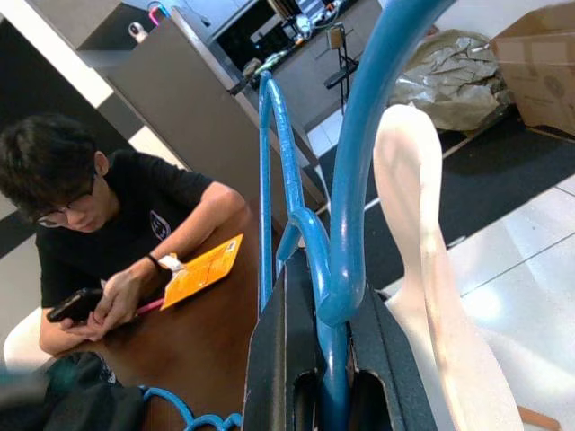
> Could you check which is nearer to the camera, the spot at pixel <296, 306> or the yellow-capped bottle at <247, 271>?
can't see any yellow-capped bottle
> Give a pixel on a person, and its distance along the optical axis in mm.
<100, 224>, 840 millimeters
